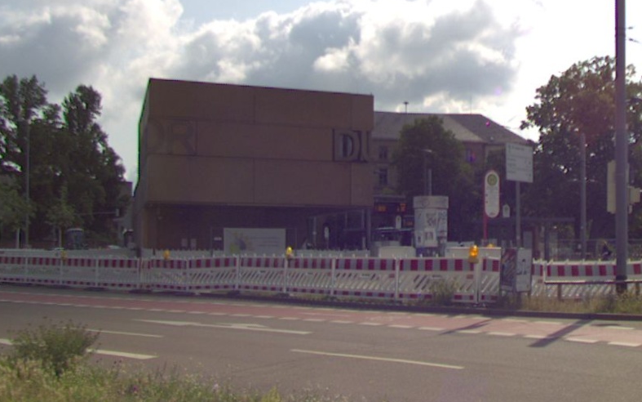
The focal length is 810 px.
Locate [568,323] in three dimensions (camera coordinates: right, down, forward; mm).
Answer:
(4498, 2171, 14348)

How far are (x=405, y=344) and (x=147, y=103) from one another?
23.8 metres

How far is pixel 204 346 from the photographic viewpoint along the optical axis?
12.5m

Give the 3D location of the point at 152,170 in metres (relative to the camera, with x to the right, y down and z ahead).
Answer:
(-6.37, -1.13, 32.53)

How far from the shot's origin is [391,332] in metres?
13.6

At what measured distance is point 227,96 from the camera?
3336 centimetres

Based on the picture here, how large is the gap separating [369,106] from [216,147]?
662cm

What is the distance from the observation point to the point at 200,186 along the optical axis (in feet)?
108

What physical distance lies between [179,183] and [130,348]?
2031cm

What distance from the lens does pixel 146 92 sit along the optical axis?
33143 millimetres

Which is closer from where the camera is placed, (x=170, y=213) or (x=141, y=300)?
(x=141, y=300)

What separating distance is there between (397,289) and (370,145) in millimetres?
17396

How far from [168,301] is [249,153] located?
11.3 m

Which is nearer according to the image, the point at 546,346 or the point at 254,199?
the point at 546,346

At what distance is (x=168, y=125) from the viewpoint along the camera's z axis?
32.8 meters

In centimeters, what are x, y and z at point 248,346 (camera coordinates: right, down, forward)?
(-105, 210, 1226)

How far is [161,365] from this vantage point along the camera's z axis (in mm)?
10898

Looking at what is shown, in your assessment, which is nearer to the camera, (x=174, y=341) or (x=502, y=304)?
(x=174, y=341)

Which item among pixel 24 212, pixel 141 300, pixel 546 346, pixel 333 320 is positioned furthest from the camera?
pixel 24 212

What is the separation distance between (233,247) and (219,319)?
55.7 feet

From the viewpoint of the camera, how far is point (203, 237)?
3638cm

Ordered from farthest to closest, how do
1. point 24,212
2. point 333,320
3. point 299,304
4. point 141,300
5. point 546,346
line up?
point 24,212 → point 141,300 → point 299,304 → point 333,320 → point 546,346

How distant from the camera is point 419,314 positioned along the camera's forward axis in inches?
676
